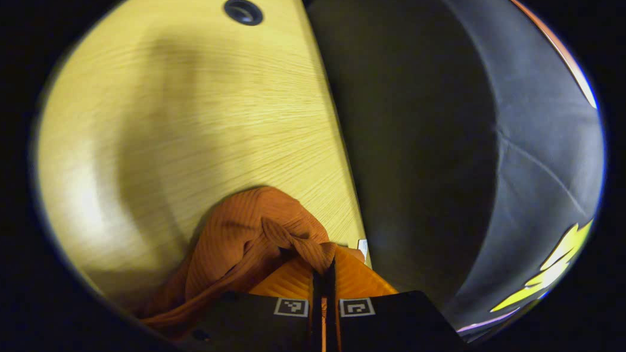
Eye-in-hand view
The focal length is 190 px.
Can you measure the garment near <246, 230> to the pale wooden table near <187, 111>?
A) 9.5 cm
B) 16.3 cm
A) 9.5 cm
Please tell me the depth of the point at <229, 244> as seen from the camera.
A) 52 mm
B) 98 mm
B) 98 mm
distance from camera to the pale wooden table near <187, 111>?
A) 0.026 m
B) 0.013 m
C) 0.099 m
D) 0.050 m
C) 0.099 m
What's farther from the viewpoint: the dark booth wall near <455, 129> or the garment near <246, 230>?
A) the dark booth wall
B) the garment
A) the dark booth wall
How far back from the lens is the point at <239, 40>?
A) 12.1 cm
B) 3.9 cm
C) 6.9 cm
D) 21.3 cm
A) 12.1 cm
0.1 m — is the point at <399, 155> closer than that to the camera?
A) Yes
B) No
B) No
